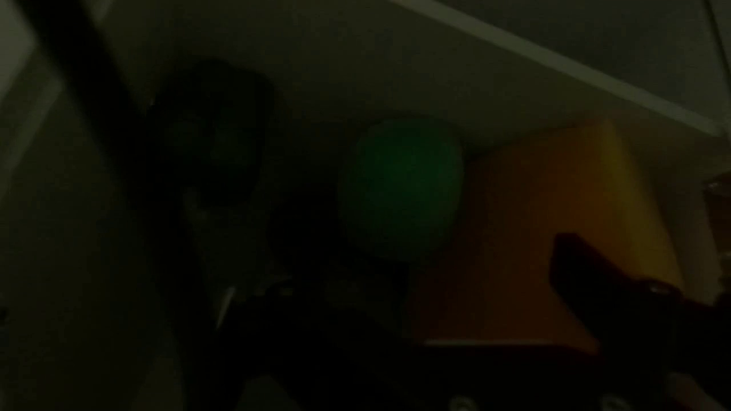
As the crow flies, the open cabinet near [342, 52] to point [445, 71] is 4.3 cm.
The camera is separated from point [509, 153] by 19.9 cm.
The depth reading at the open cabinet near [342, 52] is 17.0 cm.
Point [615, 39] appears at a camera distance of 25.1 cm.
